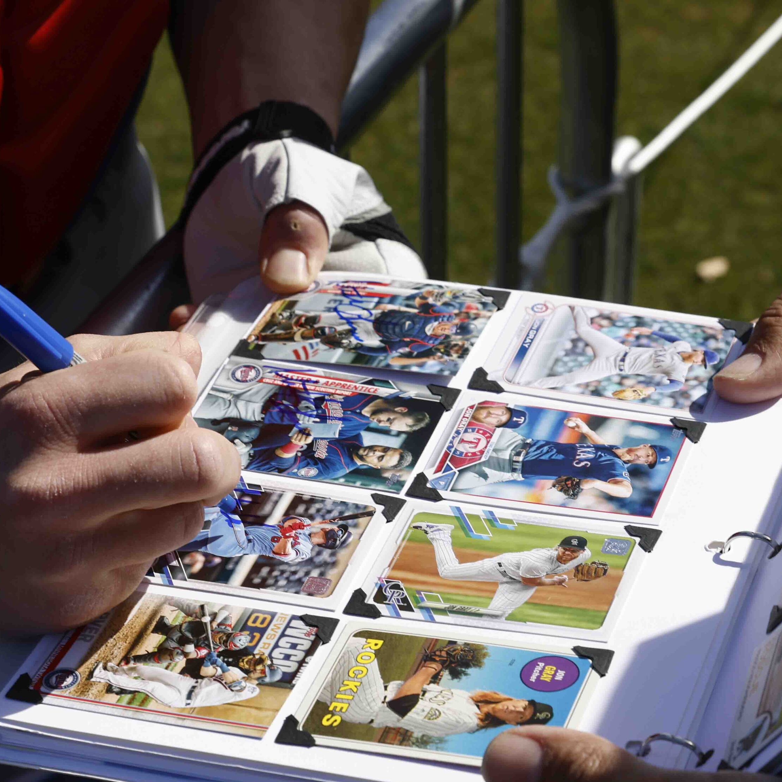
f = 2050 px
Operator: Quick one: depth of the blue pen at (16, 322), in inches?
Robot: 25.5 inches
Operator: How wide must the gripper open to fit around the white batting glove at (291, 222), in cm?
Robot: 8.4 centimeters
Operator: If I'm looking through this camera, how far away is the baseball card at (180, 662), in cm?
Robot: 63.7 centimeters
